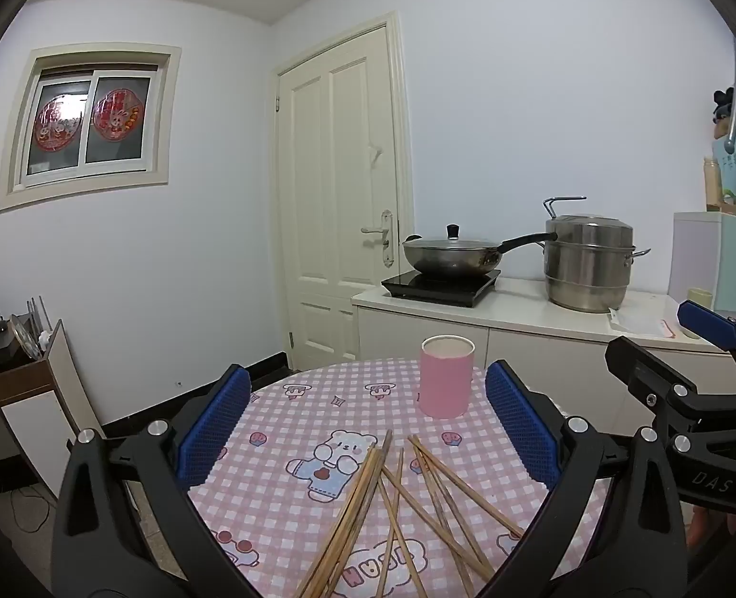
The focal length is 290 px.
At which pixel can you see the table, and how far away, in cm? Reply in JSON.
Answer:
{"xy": [281, 417], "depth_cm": 43.2}

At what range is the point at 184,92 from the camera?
3.645 ft

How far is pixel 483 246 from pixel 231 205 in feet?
4.641

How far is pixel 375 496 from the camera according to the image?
0.928ft

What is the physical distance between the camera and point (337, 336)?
5.463 feet

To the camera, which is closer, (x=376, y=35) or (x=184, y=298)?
(x=376, y=35)

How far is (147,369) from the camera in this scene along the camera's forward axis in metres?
1.235

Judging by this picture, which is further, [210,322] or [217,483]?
[210,322]

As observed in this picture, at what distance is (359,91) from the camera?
1187mm

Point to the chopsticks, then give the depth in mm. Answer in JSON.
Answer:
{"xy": [411, 498], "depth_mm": 273}

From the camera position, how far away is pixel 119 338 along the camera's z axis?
1092mm

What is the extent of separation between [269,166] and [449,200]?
1.191 meters

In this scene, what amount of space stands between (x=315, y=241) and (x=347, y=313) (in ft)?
1.410

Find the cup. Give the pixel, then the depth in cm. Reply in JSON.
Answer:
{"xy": [446, 377], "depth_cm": 39.7}

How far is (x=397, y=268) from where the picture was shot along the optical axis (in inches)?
51.91

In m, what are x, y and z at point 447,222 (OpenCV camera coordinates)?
(0.320, -0.303, 1.129)

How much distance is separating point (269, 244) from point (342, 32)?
1.385m

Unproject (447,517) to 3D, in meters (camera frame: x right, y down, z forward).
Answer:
(0.083, 0.234, 0.242)

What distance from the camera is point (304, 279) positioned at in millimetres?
1713

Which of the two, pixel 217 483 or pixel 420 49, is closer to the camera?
pixel 217 483
